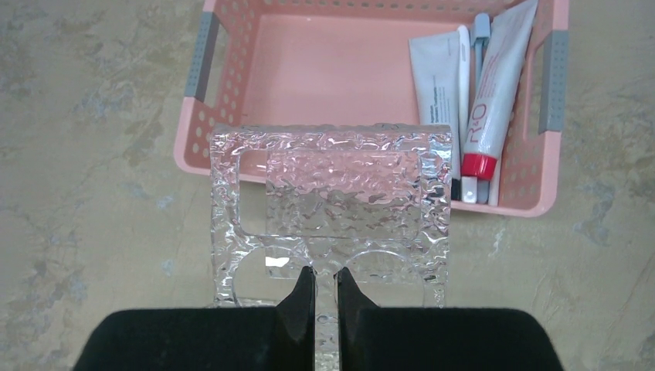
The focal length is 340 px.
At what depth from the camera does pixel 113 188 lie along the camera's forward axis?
375mm

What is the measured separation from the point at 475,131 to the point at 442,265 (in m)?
0.19

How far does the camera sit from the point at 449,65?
0.32m

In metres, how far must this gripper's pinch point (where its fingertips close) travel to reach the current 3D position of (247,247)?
0.04

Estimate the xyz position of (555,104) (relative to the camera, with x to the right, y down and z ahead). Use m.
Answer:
(0.162, -0.062, 0.242)

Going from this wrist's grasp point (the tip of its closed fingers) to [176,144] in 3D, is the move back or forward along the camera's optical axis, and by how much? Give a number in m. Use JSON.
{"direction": "forward", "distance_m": 0.131}

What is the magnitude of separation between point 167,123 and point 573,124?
1.383 feet

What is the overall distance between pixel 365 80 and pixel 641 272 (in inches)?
12.10

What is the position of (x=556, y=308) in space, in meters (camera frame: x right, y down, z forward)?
(0.200, 0.106, 0.297)

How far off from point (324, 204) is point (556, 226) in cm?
26.6

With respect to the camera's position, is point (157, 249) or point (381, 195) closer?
point (381, 195)

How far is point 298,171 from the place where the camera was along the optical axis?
14.7 cm

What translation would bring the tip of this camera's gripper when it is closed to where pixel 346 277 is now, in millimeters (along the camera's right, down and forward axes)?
(7, -3, -20)

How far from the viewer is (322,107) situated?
351 mm

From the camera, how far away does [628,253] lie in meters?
0.30

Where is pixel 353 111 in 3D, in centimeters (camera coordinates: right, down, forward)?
(2.0, -8.0, 34.6)

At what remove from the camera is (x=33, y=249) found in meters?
0.38

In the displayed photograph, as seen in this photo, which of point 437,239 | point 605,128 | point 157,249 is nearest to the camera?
point 437,239

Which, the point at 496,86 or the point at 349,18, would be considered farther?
the point at 349,18

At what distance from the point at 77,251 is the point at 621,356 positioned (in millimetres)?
545

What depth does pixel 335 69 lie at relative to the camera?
0.35 m

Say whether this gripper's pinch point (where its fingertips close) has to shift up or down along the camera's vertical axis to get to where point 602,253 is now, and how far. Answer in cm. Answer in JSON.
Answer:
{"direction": "down", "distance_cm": 2.1}

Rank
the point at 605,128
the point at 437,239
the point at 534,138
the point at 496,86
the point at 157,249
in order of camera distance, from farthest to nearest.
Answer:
the point at 157,249
the point at 605,128
the point at 496,86
the point at 534,138
the point at 437,239

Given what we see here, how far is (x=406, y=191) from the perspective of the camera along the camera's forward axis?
0.468 ft

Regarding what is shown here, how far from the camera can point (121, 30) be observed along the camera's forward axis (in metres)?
0.40

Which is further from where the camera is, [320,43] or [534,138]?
[320,43]

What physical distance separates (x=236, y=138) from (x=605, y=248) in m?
0.33
